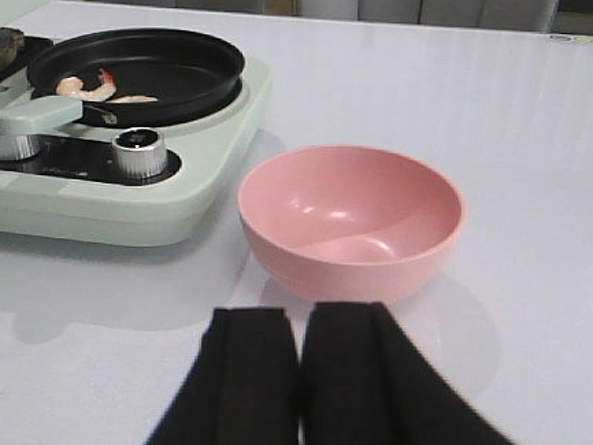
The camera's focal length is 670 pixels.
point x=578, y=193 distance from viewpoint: 52.0 cm
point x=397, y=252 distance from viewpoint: 41.6 cm
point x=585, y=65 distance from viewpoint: 75.2 cm
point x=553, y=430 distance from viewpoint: 33.5 cm
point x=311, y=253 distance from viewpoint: 41.6 cm
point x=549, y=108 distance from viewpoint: 65.1 cm
